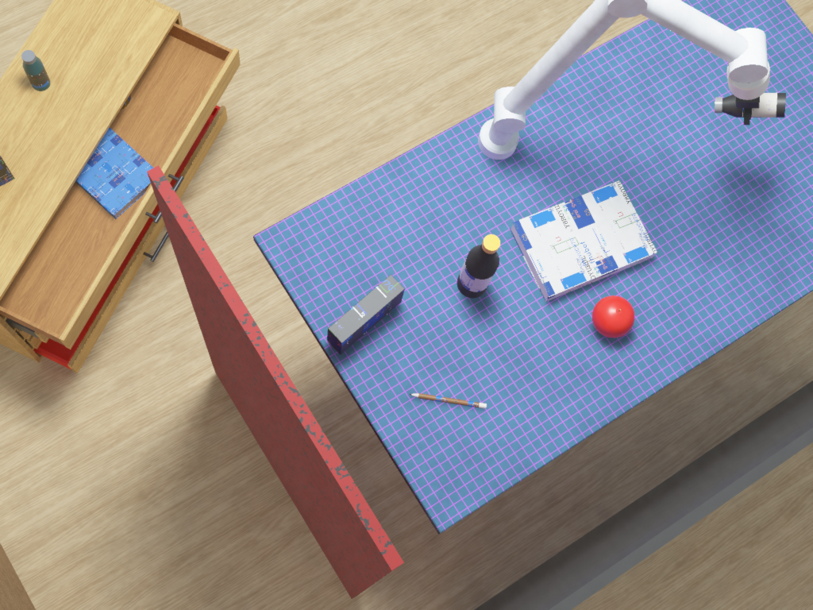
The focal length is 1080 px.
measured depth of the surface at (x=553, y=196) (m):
2.17
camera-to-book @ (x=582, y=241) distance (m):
2.11
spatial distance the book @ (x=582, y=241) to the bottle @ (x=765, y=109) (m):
0.41
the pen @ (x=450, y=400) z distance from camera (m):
2.02
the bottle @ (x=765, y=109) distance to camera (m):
1.97
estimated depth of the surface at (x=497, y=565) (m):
2.78
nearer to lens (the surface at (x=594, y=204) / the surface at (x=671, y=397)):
surface at (x=594, y=204)
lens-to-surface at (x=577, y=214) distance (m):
2.13
